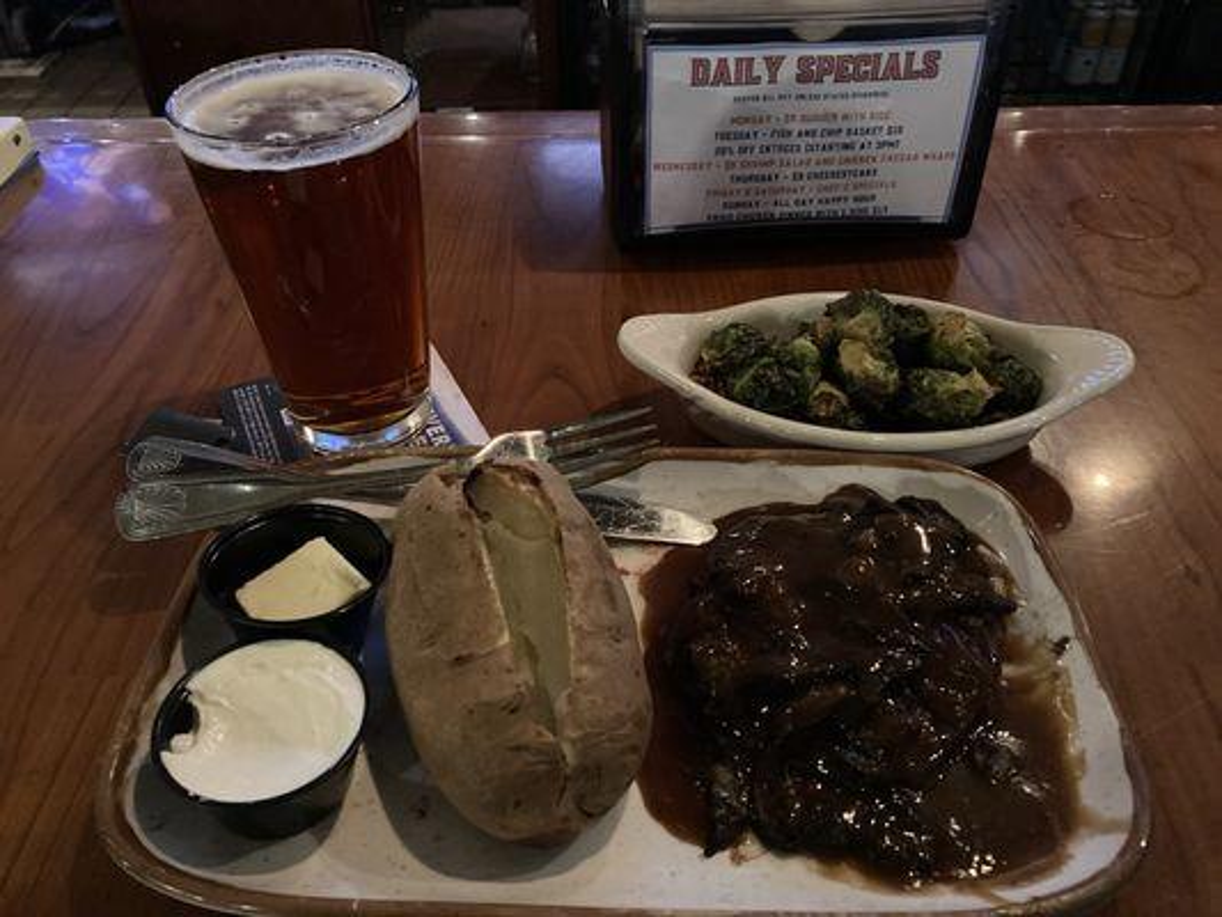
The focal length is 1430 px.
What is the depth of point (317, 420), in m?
0.56
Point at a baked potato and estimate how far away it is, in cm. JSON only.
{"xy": [514, 649], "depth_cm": 41.3}
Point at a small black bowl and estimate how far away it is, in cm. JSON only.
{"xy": [273, 805], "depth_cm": 40.8}
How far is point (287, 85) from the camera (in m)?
0.53
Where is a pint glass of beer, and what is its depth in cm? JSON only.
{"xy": [322, 230], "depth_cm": 50.3}
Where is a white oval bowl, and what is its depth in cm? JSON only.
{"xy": [968, 445], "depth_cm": 52.2}
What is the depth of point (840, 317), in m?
0.56
